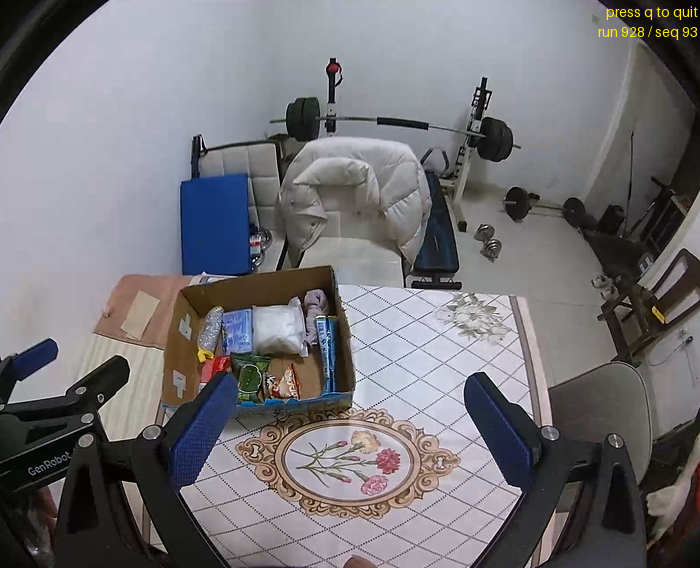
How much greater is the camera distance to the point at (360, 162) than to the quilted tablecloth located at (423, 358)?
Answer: It's 40.1 centimeters deeper.
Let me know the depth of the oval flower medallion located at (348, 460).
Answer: I'd say 41.1 centimeters.
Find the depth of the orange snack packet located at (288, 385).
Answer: 43.8 centimeters or so.
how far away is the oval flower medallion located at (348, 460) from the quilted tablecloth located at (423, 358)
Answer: About 25.6 centimeters, straight-line.
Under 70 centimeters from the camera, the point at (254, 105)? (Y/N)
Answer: N
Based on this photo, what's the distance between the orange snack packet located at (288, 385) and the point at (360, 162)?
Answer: Close to 81.1 centimeters.
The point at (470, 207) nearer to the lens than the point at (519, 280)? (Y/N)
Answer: N
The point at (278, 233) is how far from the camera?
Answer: I'd say 121.9 centimeters.
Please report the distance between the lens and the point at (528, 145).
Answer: The point at (528, 145) sits about 178.0 centimeters away.
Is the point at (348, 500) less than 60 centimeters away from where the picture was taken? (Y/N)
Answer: Y
